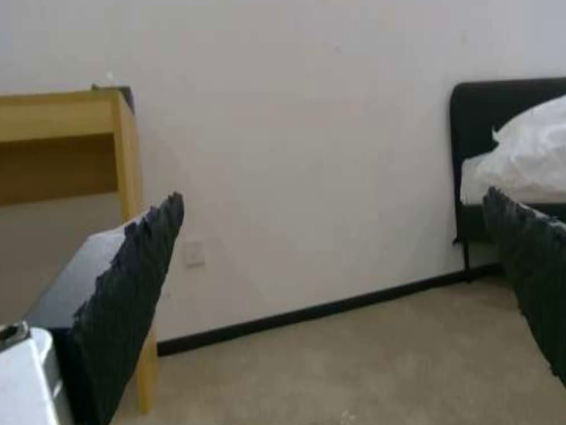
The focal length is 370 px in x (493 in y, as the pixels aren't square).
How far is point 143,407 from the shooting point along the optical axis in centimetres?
122.8

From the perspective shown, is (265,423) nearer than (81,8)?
Yes

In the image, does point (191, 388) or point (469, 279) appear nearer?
point (191, 388)

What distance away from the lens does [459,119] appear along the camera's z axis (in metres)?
1.984

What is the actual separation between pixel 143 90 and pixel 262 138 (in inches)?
21.63

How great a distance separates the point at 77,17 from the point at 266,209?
3.323 ft

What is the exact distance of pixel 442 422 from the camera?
0.933 metres

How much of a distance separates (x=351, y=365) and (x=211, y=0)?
133.6 cm

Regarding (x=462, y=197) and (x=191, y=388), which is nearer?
(x=191, y=388)

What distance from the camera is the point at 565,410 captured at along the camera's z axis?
0.883 m

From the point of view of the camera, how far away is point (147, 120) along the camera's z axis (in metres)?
1.668

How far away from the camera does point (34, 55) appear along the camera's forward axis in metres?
1.555

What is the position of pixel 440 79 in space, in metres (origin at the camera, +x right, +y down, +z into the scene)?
(0.878, -0.555, 1.973)

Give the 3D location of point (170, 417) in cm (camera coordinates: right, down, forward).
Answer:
(-35.1, 48.3, 117.9)

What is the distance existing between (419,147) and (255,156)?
0.903m

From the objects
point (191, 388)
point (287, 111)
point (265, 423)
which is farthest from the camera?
point (287, 111)

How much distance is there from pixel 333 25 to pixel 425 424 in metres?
1.448

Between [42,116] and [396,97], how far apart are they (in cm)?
156.9

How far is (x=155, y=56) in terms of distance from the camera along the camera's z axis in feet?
5.440

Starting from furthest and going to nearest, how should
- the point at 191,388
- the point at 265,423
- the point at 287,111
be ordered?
the point at 287,111
the point at 191,388
the point at 265,423

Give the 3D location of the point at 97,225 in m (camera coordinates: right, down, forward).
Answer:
(-0.770, 0.039, 1.587)

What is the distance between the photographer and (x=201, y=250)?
5.701 feet

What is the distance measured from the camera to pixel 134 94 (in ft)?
5.404
